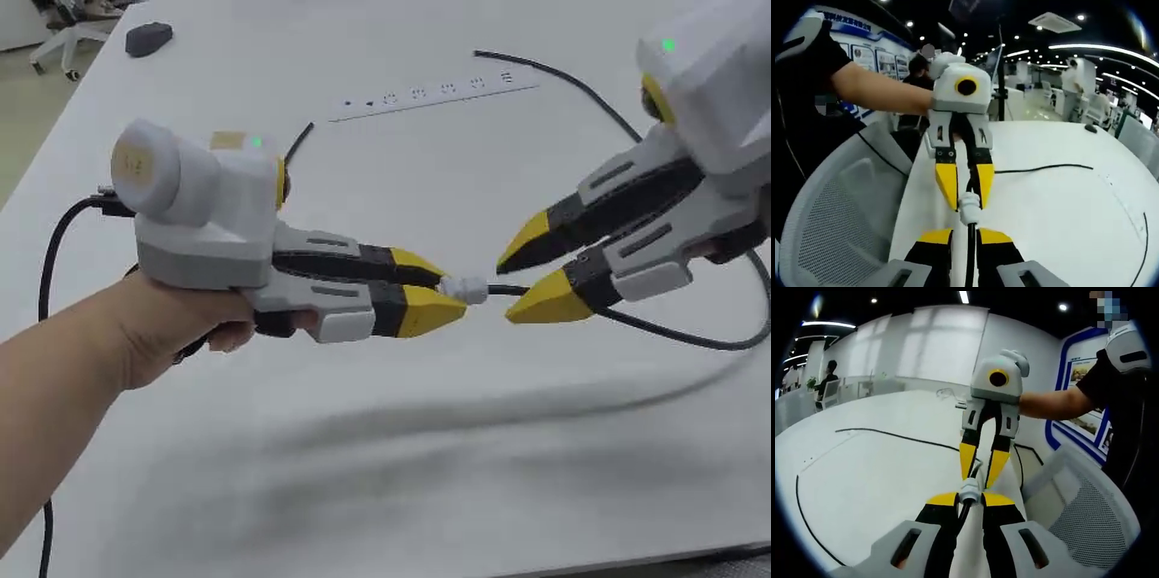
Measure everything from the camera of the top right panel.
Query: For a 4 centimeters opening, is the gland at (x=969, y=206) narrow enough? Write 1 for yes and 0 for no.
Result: 1
